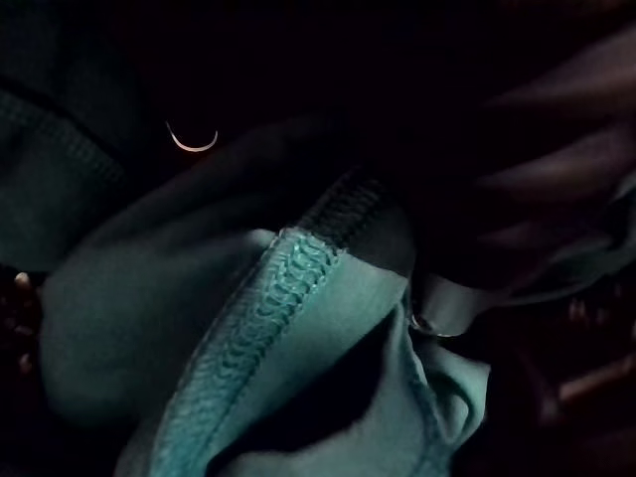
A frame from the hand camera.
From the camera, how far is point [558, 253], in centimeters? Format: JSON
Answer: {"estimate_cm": 7.8}
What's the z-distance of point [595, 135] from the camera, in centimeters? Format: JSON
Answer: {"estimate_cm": 6.3}
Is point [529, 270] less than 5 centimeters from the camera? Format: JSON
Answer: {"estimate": false}
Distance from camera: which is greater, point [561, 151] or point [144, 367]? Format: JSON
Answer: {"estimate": "point [144, 367]"}
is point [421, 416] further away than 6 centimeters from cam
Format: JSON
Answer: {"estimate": true}
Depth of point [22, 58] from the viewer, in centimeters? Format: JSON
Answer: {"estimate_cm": 9.8}
